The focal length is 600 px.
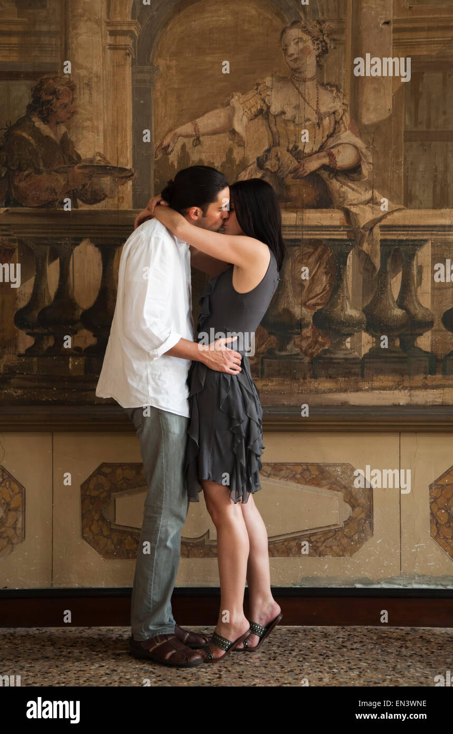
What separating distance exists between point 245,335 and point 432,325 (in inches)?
39.8

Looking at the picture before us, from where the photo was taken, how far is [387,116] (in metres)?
2.88

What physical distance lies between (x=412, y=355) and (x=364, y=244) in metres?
0.59

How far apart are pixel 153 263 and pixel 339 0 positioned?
5.42ft

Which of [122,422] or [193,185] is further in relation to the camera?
[122,422]

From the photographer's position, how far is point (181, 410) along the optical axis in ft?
8.04

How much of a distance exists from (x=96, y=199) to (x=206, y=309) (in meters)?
0.85

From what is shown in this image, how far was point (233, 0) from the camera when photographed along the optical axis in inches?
113

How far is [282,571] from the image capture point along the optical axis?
2912mm

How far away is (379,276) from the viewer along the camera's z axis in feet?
9.57

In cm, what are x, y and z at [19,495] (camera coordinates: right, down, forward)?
(-100, 62, 291)

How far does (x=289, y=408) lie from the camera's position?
2898 millimetres

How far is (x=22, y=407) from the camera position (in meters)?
2.89

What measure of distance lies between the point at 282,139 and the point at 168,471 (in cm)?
166

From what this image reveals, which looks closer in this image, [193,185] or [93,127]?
[193,185]

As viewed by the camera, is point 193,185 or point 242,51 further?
point 242,51

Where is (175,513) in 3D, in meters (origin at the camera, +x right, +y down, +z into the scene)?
(-0.21, 0.60, 2.46)

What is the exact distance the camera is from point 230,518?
2465mm

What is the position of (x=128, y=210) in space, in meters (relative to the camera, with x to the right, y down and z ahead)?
(-0.47, -0.75, 2.88)

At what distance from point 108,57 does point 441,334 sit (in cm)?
208

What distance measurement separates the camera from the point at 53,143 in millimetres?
2881
